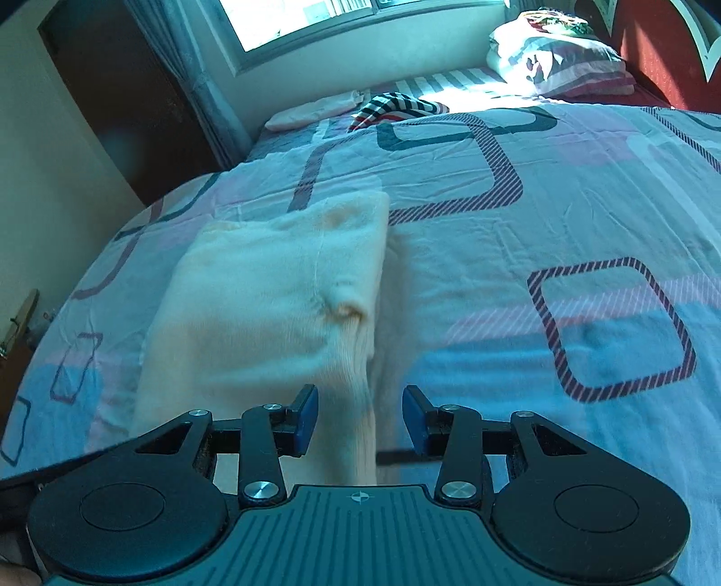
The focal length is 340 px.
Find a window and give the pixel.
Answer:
[306,17]

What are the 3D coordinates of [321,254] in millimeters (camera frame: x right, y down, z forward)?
(-28, -41, 239)

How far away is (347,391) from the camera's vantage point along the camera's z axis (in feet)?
0.560

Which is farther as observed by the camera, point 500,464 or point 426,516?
point 500,464

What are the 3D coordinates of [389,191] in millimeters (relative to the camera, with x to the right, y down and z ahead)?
(30, -126, 336)

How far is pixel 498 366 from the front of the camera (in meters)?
0.184

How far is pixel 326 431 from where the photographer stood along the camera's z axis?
166 millimetres

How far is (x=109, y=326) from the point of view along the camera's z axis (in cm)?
34.4

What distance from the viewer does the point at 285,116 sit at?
1.524 meters

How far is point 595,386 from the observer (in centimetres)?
15.4

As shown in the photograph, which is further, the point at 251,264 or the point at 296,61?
the point at 296,61

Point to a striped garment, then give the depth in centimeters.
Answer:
[397,107], 80.8 centimeters

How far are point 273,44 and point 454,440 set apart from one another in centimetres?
216.1

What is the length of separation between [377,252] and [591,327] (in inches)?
6.05

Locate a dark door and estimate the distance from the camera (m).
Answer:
(121, 99), 1.474 m

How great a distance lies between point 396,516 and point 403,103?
0.974 m

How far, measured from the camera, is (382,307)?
0.242 m

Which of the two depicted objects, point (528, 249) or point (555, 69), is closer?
point (528, 249)

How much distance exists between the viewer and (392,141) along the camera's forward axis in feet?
1.355

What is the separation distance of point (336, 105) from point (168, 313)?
157.9cm

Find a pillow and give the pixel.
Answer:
(559,54)
